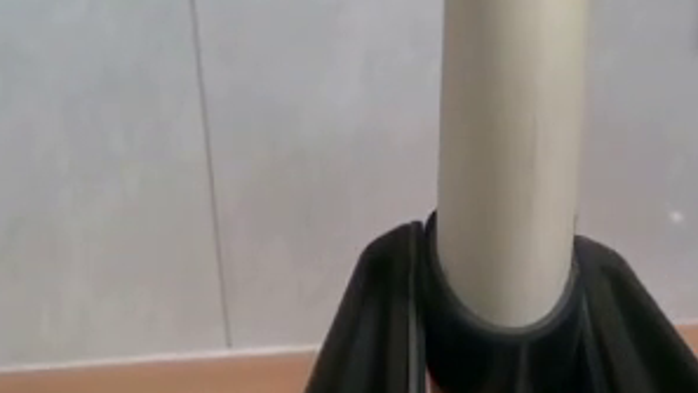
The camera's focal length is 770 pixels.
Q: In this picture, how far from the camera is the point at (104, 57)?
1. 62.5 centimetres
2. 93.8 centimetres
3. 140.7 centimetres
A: 1
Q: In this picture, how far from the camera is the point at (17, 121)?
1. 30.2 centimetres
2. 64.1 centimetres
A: 2
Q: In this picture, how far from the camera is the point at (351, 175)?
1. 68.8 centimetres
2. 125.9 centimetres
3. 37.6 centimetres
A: 1
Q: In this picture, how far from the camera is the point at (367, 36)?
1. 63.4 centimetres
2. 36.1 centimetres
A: 1
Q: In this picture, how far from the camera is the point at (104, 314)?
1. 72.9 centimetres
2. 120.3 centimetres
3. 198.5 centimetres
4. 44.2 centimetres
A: 1
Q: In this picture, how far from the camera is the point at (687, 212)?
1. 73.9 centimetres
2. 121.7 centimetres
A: 1
